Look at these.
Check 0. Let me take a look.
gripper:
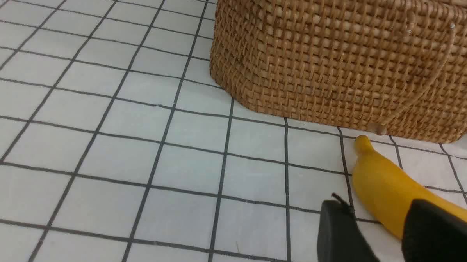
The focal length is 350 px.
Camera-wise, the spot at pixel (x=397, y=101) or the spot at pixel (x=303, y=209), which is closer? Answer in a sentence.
It looks like the spot at pixel (x=303, y=209) is nearer.

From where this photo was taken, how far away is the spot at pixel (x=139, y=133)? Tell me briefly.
Around 26.4 cm.

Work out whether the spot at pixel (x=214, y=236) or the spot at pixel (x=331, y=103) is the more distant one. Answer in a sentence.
The farther one is the spot at pixel (x=331, y=103).

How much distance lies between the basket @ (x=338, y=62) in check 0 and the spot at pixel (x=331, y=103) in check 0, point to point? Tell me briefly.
Just about 3.9 cm.

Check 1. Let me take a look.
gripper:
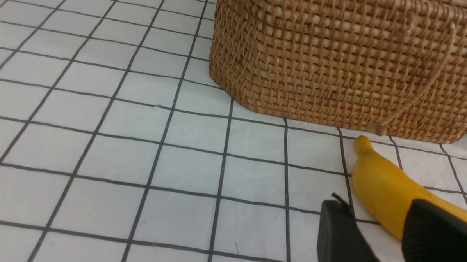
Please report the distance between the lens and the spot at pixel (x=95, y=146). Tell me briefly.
Close to 25.0 cm.

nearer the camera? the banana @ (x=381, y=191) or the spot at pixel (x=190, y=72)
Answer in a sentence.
The banana @ (x=381, y=191) is nearer.

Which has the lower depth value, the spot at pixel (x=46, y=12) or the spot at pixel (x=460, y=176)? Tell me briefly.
Should be the spot at pixel (x=460, y=176).

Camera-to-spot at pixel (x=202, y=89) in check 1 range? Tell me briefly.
Roughly 31.0 cm from the viewpoint.

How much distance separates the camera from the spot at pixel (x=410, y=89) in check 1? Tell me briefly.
Looks like 27.0 cm.

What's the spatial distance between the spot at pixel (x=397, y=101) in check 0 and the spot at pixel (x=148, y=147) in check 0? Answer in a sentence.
That's roughly 19.7 cm.

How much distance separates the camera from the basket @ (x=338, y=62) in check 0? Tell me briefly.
Roughly 26.2 cm from the viewpoint.

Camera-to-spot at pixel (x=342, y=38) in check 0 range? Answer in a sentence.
That's 24.9 cm.

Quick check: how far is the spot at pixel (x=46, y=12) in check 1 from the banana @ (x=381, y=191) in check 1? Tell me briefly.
34.7 cm or so.

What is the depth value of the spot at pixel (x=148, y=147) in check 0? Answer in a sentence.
I'd say 25.6 cm.

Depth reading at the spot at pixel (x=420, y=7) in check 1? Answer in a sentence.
Its depth is about 23.2 cm.

